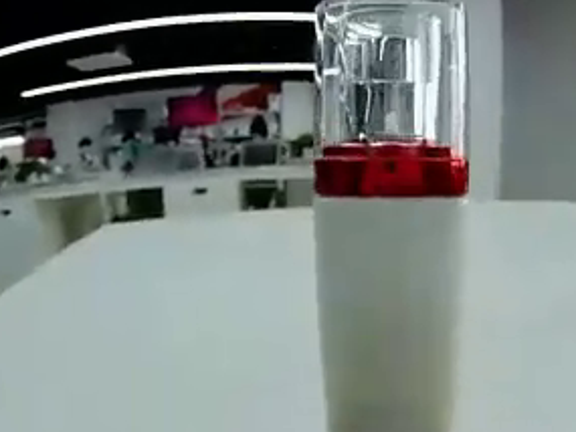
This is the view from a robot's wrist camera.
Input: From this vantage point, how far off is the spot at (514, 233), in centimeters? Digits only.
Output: 59.4
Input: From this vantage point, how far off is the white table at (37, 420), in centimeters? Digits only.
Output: 19.3
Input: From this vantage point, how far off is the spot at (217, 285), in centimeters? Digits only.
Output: 42.1
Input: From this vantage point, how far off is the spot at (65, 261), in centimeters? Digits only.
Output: 56.5
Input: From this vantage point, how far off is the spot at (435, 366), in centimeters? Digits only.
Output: 9.0
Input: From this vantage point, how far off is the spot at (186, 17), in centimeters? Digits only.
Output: 419.9
